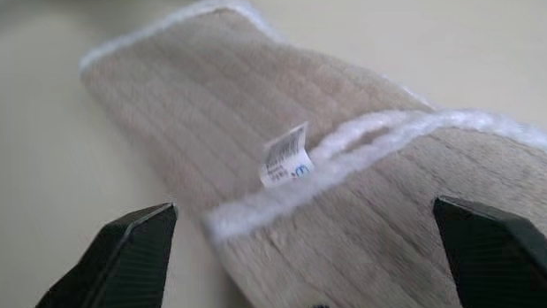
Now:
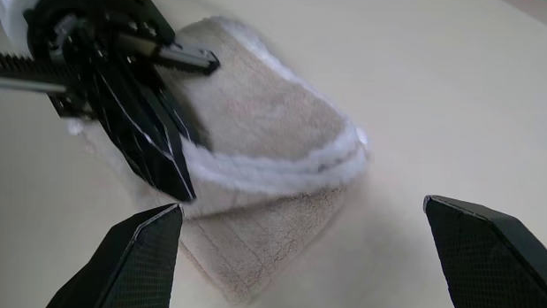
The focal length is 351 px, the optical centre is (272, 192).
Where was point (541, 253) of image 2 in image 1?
on the gripper
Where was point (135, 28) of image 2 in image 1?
moved
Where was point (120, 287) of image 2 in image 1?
on the gripper
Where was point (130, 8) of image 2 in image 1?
moved
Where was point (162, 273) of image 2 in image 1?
on the gripper
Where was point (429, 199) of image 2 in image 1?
on the gripper
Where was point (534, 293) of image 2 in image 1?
on the gripper
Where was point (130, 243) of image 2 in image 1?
on the gripper
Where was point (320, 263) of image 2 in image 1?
out of view
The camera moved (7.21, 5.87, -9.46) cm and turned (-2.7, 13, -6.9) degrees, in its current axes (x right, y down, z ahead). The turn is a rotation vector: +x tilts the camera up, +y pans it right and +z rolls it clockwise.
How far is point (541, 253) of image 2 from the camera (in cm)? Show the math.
In image 1: it moves with the camera, so can't triangulate
Estimated depth ≈ 6.5 cm
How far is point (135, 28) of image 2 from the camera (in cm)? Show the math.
In image 1: it moved, so can't triangulate
Estimated depth ≈ 14.9 cm
